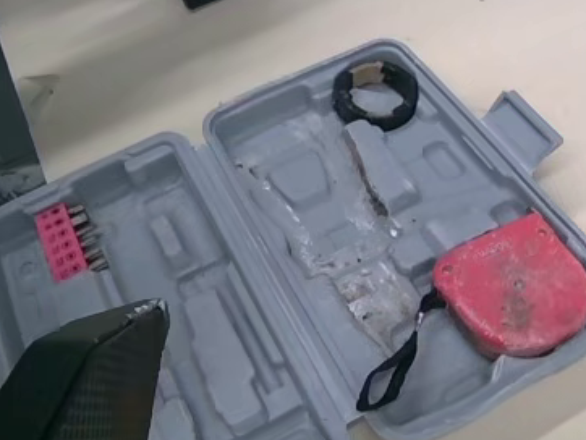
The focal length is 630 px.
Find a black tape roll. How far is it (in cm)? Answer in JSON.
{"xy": [377, 71], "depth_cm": 34.8}
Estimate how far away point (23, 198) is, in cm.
31.5
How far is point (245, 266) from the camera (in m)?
0.293
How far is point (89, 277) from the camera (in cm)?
29.2
